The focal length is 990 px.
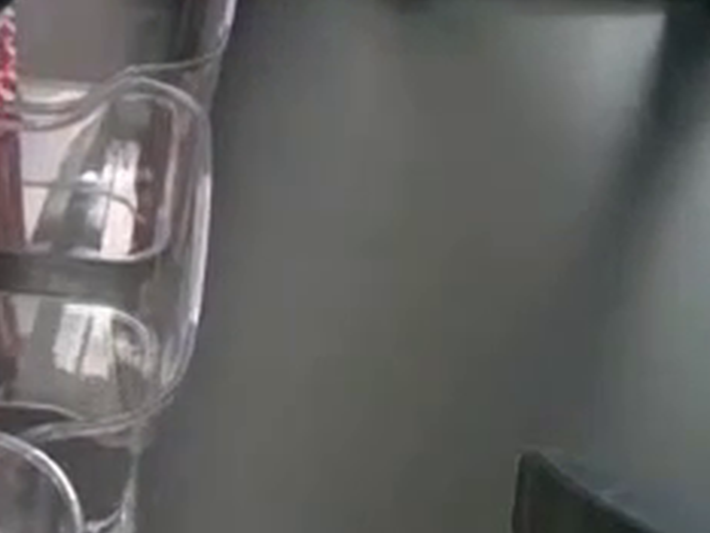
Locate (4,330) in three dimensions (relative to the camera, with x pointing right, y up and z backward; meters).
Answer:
(-0.146, -0.026, -0.393)

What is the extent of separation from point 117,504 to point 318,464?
78 millimetres

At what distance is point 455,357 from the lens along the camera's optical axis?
43.3 cm

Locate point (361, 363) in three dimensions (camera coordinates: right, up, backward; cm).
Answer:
(0.1, -4.1, -42.1)

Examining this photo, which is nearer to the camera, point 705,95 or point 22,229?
point 22,229

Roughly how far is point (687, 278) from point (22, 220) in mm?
316

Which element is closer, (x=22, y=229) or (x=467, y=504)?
(x=467, y=504)

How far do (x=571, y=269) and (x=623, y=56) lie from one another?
0.768 feet

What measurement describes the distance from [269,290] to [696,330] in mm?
192

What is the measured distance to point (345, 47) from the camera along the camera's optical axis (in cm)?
62.7

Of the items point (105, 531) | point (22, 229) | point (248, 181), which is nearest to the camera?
point (105, 531)

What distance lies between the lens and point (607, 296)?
486 mm

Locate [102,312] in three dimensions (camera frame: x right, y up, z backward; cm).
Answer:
(-10.9, -1.9, -41.2)

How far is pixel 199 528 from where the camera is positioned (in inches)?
13.41

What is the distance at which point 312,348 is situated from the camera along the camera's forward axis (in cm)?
42.1

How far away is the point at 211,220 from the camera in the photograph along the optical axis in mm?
473

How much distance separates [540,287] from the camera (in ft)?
1.578

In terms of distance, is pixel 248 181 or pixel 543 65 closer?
pixel 248 181

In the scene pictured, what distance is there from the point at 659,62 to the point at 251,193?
1.024 feet

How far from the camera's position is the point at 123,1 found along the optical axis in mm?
628

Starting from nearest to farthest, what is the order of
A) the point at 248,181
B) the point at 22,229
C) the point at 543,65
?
the point at 22,229, the point at 248,181, the point at 543,65

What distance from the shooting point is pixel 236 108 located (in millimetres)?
554

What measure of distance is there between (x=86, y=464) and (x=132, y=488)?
0.023 metres
